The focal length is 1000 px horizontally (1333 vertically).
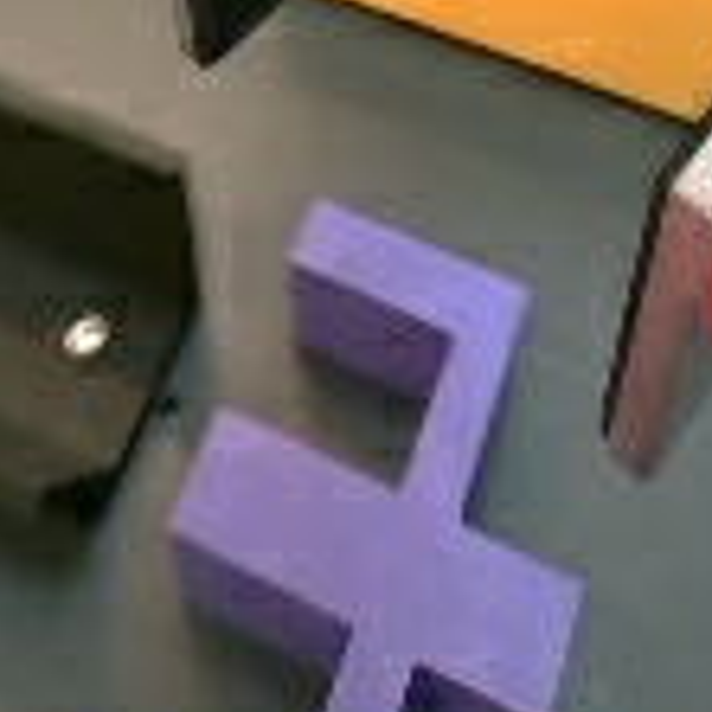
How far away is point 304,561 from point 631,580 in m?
0.10

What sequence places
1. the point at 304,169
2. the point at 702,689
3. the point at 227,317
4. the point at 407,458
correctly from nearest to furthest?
the point at 702,689 → the point at 407,458 → the point at 227,317 → the point at 304,169

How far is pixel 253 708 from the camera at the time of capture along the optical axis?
0.26 m

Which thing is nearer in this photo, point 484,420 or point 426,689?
point 426,689

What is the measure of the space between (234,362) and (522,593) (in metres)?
0.11

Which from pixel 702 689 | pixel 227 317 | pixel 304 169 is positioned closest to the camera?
pixel 702 689

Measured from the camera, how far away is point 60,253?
32.4cm

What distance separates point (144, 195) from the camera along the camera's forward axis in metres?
0.29

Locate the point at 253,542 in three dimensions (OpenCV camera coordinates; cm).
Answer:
(-2.6, 3.5, 25.1)

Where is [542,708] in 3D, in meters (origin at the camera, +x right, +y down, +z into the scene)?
(0.044, 0.062, 0.233)

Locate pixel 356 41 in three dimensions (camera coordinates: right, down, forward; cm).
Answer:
(0.0, -8.9, 38.0)

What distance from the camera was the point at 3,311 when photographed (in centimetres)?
31.3

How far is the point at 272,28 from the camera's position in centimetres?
38.3

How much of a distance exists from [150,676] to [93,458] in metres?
0.05

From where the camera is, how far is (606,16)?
34.8 cm

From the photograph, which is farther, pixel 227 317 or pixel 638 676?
pixel 227 317

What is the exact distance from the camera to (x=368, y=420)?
305 mm

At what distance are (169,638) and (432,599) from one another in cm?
7.5

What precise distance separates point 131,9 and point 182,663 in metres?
0.20

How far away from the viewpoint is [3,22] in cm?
38.2

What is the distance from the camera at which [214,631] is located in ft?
0.89

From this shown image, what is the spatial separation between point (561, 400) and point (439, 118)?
98 millimetres

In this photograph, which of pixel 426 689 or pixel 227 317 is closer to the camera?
pixel 426 689
